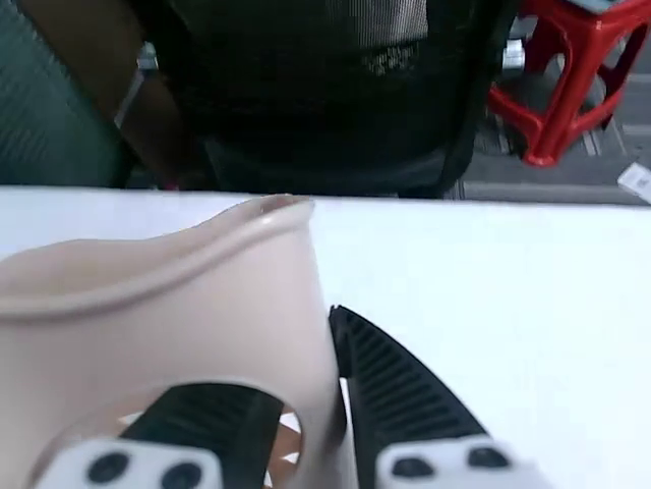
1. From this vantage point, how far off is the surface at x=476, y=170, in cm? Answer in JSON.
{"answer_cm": 114.4}
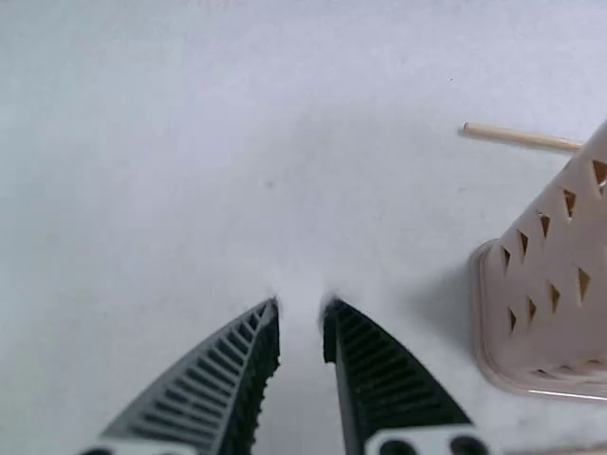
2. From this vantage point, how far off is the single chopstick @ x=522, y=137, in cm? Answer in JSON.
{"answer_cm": 23.4}
